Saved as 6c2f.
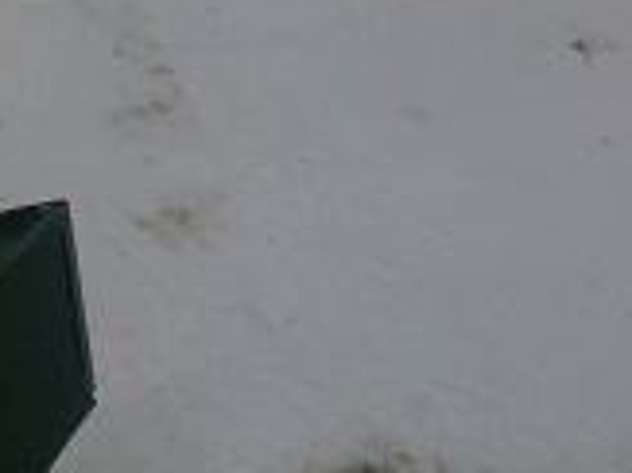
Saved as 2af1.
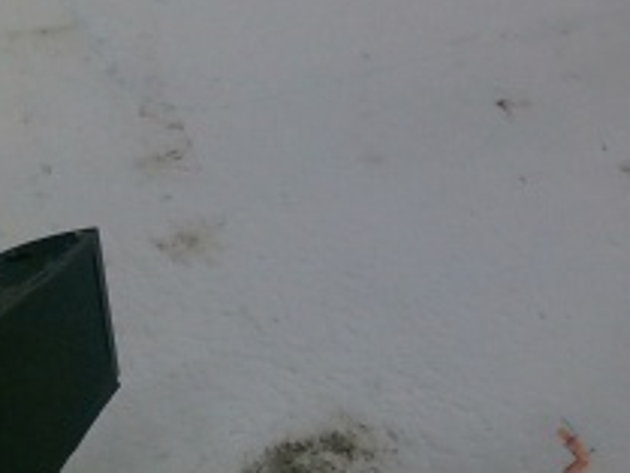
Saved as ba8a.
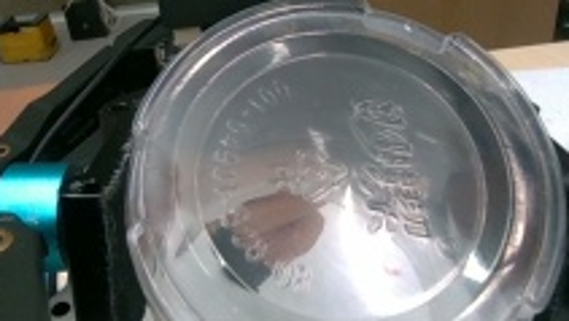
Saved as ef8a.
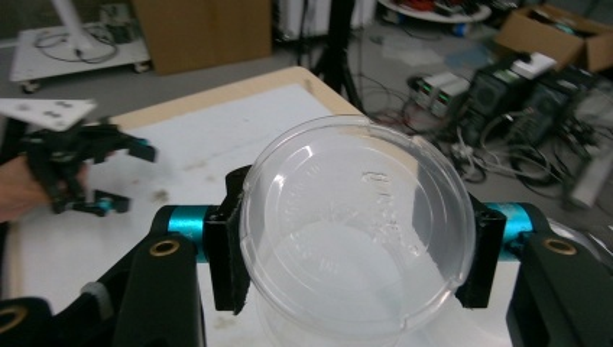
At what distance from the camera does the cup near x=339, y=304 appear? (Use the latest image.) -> 80 millimetres.
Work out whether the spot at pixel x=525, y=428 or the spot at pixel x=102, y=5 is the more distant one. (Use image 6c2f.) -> The spot at pixel x=102, y=5.
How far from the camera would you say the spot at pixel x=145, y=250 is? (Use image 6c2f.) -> 172 millimetres.
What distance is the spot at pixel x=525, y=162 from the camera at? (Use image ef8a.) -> 1491 millimetres.
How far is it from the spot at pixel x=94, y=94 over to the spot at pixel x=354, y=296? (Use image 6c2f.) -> 89 millimetres.
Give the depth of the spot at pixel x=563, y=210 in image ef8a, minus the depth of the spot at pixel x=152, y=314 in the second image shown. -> 1161 millimetres.
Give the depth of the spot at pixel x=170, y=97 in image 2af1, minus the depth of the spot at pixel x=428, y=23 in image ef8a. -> -2468 millimetres.
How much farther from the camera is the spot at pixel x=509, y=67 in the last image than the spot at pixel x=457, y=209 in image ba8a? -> 1284 millimetres.
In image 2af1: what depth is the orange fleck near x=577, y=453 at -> 133 millimetres.
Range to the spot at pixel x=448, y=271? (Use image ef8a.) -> 81 millimetres.
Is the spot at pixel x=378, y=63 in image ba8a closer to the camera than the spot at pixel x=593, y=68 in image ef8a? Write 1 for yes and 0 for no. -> 1
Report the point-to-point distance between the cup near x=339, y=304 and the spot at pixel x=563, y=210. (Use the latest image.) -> 1648 millimetres.
